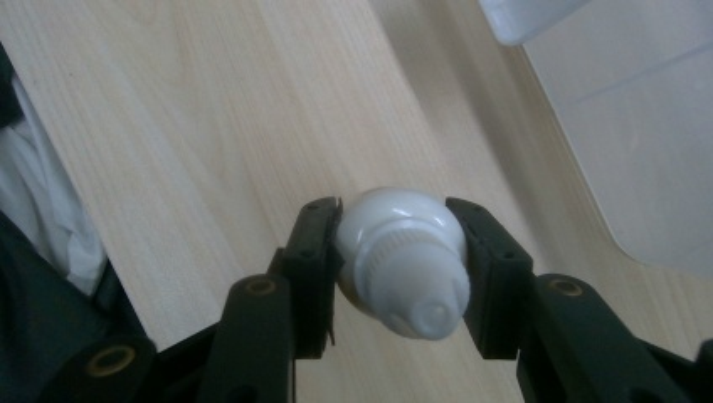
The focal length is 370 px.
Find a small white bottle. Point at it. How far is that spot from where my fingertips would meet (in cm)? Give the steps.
Where the fingertips would meet: at (384, 222), depth ≈ 11.2 cm
Small white bottle: at (399, 232), depth ≈ 7.8 cm
Ahead = object depth − fingertip depth = 7.8 − 11.2 = -3.4 cm
Right of the fingertips ≈ 0.0 cm
Down from the fingertips ≈ 0.0 cm
Distance = √(ahead² + right² + down²) = √((-3.4)² + 0.0² + 0.0²) = 3.4 cm
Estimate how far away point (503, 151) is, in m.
0.172
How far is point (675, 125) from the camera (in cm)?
17.6
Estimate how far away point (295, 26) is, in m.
0.166
